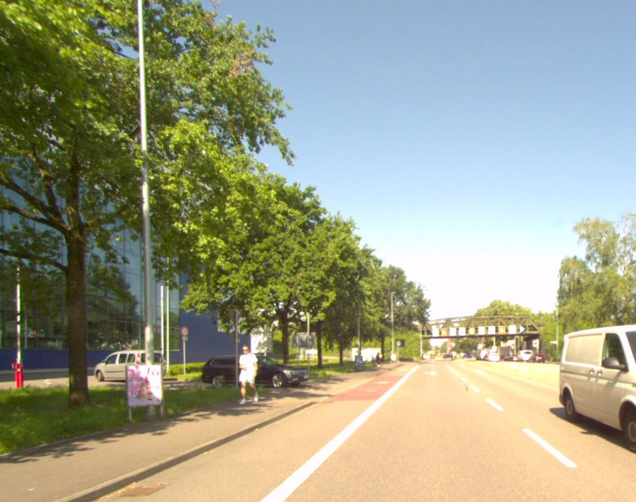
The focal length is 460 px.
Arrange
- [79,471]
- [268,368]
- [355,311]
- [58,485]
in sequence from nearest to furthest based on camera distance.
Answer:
1. [58,485]
2. [79,471]
3. [268,368]
4. [355,311]

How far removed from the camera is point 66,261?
15.8 m

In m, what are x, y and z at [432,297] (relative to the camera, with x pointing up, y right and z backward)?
(-6.89, 18.04, -70.52)

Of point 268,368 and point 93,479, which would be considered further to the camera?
point 268,368

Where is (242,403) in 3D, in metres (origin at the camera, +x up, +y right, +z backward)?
(-4.54, -2.18, -14.09)

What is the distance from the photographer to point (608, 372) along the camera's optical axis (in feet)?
21.5

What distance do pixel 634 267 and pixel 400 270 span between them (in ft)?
111

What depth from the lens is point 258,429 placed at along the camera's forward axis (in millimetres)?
10373

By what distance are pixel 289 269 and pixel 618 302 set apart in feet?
136

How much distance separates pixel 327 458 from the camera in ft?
23.8

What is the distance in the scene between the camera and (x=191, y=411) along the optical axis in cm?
1314

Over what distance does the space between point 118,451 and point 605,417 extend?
817 centimetres

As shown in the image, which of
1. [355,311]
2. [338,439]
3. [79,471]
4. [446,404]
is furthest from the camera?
[355,311]

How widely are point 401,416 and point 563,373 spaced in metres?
4.65

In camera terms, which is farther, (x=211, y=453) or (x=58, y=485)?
(x=211, y=453)

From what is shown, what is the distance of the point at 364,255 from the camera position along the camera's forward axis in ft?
117

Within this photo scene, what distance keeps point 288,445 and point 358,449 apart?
1.57 metres

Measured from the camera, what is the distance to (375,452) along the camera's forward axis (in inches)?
291

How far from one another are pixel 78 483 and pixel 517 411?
9369 mm

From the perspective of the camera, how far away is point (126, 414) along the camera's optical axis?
12.5 metres

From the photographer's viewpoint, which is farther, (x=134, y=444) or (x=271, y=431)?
(x=271, y=431)

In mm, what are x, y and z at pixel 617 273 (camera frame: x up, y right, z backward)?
(-1587, 32589, -44973)

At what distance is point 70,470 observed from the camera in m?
7.20
